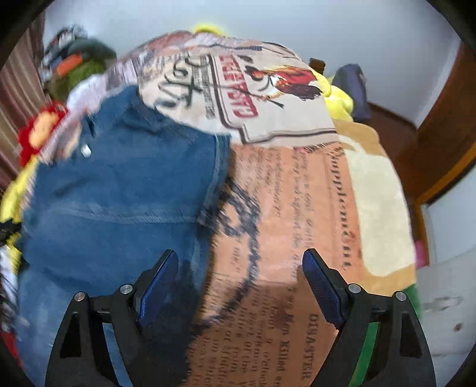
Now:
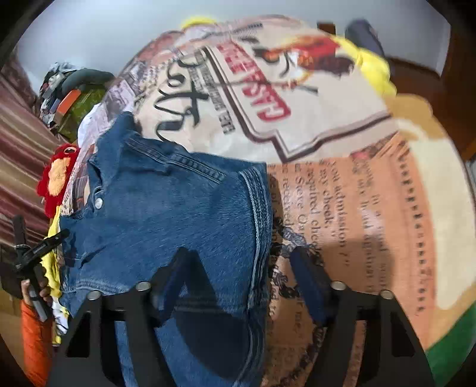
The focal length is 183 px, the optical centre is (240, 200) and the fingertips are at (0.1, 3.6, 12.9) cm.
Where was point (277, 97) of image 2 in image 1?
[251, 103]
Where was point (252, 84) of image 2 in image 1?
[236, 90]
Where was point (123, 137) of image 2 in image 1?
[131, 99]
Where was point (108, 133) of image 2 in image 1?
[115, 95]
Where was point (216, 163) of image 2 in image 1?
[195, 133]
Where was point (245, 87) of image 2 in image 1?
[230, 92]
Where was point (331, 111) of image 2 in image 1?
[288, 120]
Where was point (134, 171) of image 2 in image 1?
[129, 127]
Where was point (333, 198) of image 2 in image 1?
[274, 170]
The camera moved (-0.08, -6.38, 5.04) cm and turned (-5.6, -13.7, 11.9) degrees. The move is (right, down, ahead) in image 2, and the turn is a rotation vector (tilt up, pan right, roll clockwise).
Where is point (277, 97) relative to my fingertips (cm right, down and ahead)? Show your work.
Same point in image 1: (251, 103)
Lens distortion: significant, but it mostly cancels in the depth
Without the rotation = (251, 103) rotated by (5.6, 13.7, -11.9) degrees = (274, 70)
Shift in y = 70 - 97 = -27 px
Pixels from centre = 70 - 200 = -130 px
Depth = (focal length * move down - pixels from centre * move ahead) / shift = (183 * (-6.38) - (-130) * 5.04) / (-27) = (-1167.54 - (-655.2)) / (-27) = -512.34 / (-27) = 19.0 cm
Right of the camera ≈ 4.5 cm
Down from the camera ≈ -12.3 cm
From the fingertips = (right, down, depth) - fingertips = (4.5, -12.3, 19.0) - (0.1, 3.6, 12.9) = (4.4, -15.9, 6.1) cm
If I closed now, would that point be between the fingertips? no
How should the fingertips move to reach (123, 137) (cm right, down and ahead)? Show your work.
Same point in image 1: (131, 99)
Lens distortion: too large to triangulate
Estimated depth ≈ 18.5 cm
Right of the camera ≈ -14.5 cm
Down from the camera ≈ -7.8 cm
From the fingertips = (right, down, depth) - fingertips = (-14.5, -7.8, 18.5) - (0.1, 3.6, 12.9) = (-14.6, -11.4, 5.6) cm
If I closed now, would that point be between the fingertips? no
